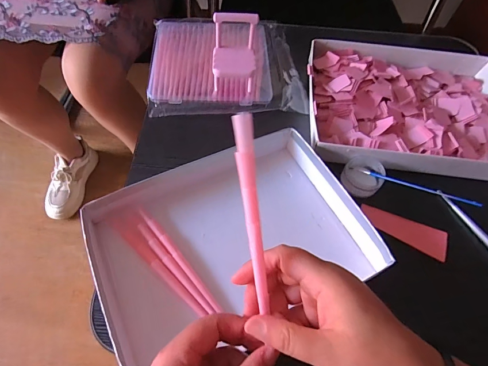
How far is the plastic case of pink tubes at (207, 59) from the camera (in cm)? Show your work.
Edges: (150, 64), (268, 64)
True span ≈ 20.5 cm
Apparent span = 268 - 150 = 118 px
Focal length ≈ 320 px
Depth = focal length · true span / apparent span = 320 · 20.5 / 118 = 55.6 cm
